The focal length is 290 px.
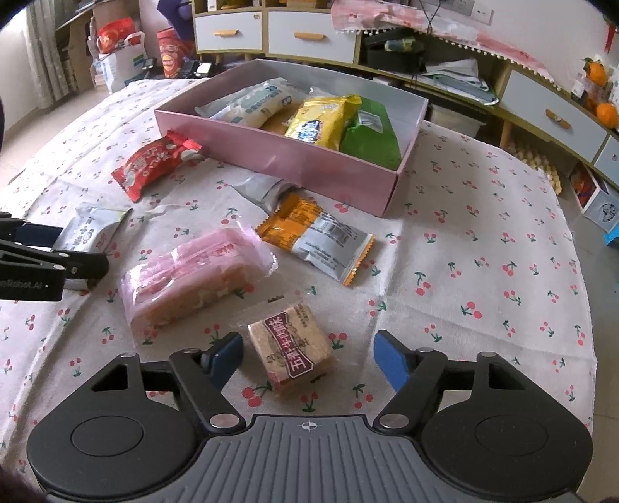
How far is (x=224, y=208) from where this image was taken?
0.218 metres

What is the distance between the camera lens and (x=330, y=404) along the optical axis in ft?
0.458

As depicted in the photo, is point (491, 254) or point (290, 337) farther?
point (491, 254)

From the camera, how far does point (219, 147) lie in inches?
9.44

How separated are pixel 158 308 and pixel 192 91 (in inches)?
10.04

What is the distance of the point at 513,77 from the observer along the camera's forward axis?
24.55 inches

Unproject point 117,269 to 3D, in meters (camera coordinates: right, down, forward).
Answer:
(-0.141, 0.002, 0.178)

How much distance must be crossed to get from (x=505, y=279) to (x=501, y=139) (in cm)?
101.6

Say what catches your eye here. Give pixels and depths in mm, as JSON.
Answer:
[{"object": "crumpled silver wrapper", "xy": [263, 191], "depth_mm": 203}, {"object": "small brown cake square", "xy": [292, 344], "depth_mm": 139}, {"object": "cherry-print tablecloth", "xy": [483, 240], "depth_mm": 213}, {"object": "pink-wrapped cake", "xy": [193, 274], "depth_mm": 154}, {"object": "pink box", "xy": [309, 170], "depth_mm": 217}]

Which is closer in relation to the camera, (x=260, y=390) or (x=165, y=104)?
(x=260, y=390)

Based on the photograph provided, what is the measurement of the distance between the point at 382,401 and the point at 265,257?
0.108 m

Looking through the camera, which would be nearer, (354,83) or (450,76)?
(354,83)

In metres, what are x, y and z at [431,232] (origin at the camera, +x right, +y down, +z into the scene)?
(0.095, -0.027, 0.214)

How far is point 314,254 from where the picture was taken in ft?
0.604

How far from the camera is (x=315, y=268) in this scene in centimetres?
18.9

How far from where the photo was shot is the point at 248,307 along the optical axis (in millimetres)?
163

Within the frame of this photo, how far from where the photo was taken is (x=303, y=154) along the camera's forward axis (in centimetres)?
20.8

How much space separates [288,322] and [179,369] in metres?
0.074
